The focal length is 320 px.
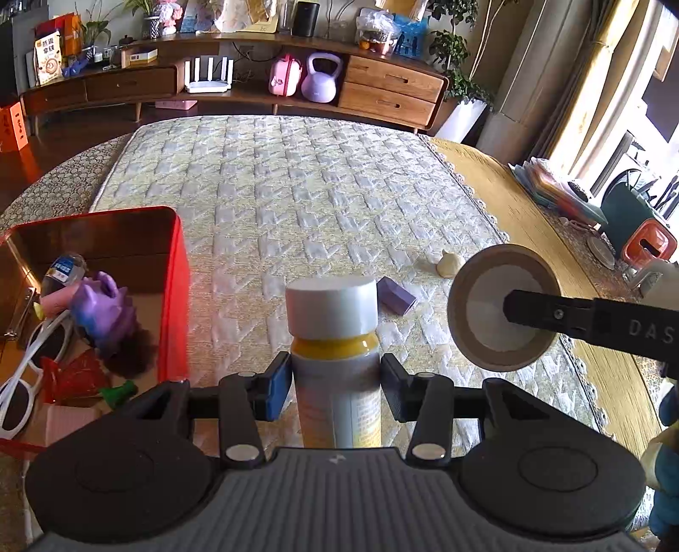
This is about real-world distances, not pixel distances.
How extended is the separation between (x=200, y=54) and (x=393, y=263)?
165.0 centimetres

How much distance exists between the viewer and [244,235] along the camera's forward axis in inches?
11.67

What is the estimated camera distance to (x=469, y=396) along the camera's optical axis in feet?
0.281

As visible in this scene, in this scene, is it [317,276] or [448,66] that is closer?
[317,276]

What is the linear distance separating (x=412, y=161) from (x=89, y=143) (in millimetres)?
1637

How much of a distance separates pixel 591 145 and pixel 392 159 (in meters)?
1.620

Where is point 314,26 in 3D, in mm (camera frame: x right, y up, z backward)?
(-115, 1353, -1274)

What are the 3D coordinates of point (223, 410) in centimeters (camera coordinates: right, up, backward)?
(-3.0, -3.3, -7.5)

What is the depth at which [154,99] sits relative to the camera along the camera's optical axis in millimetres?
1245

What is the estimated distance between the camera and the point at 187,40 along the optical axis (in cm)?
109.9

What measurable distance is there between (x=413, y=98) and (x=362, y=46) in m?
0.387

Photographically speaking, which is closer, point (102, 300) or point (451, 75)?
point (102, 300)

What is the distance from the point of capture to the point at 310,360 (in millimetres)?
125

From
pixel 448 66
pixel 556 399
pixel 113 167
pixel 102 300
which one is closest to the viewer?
pixel 102 300

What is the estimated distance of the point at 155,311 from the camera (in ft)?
0.729

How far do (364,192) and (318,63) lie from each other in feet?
4.398

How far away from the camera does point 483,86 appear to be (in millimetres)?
1432

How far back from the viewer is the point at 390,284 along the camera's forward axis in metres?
0.273

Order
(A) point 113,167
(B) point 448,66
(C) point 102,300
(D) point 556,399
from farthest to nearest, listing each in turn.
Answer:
(B) point 448,66, (A) point 113,167, (D) point 556,399, (C) point 102,300

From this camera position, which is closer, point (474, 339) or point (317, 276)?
point (474, 339)

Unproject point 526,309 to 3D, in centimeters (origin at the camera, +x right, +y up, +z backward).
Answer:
(10.8, -1.5, -15.7)

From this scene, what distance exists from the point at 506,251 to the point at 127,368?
0.878ft

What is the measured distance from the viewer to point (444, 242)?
356 millimetres
